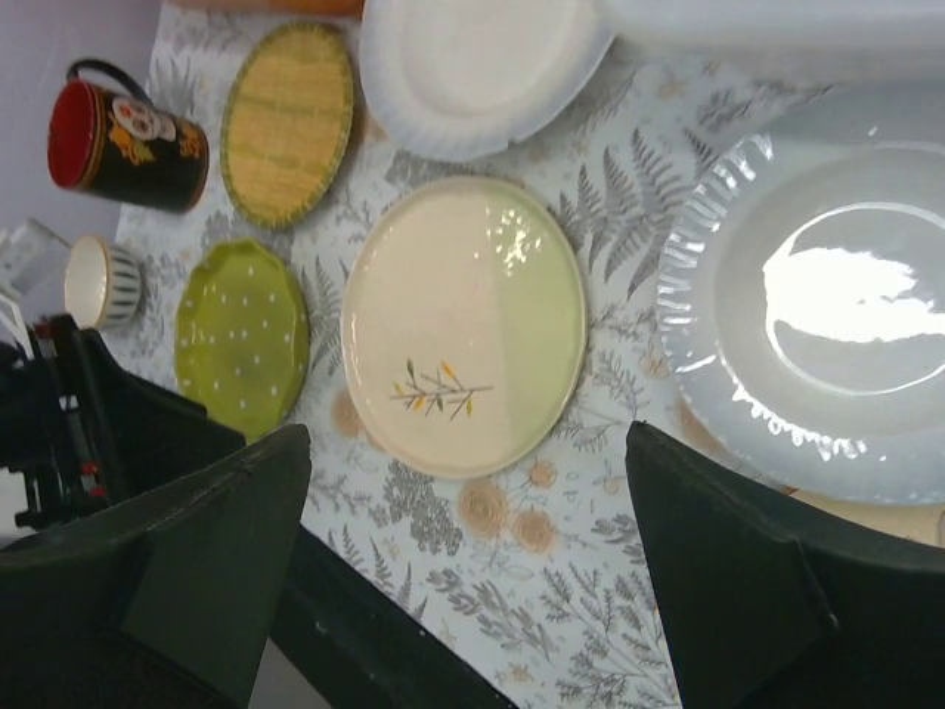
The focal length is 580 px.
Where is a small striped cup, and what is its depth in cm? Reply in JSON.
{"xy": [95, 281], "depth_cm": 63.5}
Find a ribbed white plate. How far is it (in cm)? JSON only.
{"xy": [827, 312], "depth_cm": 28.0}
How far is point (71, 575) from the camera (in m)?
0.062
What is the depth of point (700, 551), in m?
0.101
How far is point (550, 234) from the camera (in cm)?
37.6
